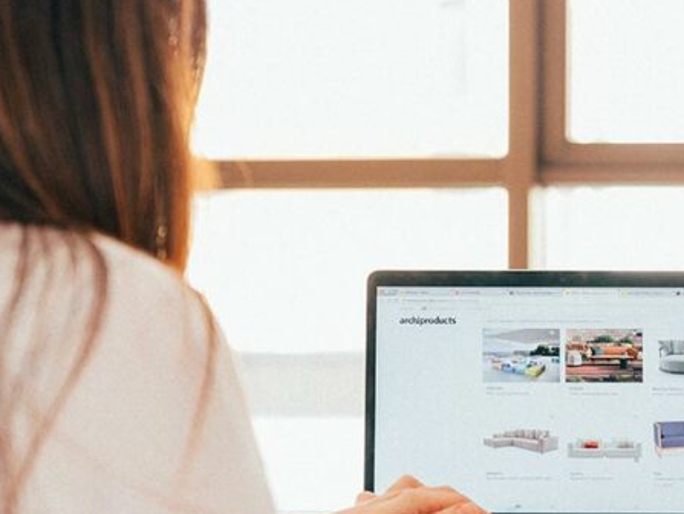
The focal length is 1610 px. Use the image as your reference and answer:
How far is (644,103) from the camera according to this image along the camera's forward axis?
268 centimetres

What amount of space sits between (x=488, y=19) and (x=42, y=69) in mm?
1865

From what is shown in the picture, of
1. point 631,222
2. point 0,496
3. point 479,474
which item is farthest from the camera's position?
point 631,222

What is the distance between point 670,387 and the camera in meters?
1.66

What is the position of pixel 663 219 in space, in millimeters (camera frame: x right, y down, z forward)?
(536, -64, 2672)

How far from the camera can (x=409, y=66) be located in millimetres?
2729

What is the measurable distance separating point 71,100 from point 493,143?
1.82m

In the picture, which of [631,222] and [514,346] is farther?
[631,222]

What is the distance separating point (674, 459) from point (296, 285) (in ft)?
4.01

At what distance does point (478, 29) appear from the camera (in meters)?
2.70

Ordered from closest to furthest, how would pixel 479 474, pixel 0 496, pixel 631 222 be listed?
pixel 0 496 < pixel 479 474 < pixel 631 222

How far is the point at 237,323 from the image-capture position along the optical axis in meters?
2.80

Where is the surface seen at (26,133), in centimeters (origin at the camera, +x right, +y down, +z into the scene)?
(-17, -7, 89)

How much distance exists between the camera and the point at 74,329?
80cm

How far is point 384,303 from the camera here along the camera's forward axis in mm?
1713

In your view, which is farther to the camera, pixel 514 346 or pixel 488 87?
pixel 488 87

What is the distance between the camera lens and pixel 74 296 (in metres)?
0.81

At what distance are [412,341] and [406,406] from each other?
69 millimetres

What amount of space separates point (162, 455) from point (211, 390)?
42 mm

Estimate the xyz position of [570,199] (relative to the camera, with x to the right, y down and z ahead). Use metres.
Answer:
(0.38, -0.10, 2.71)

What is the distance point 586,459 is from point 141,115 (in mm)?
856

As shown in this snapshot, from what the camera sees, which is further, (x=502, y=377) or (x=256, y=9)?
(x=256, y=9)

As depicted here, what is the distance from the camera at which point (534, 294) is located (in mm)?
1701
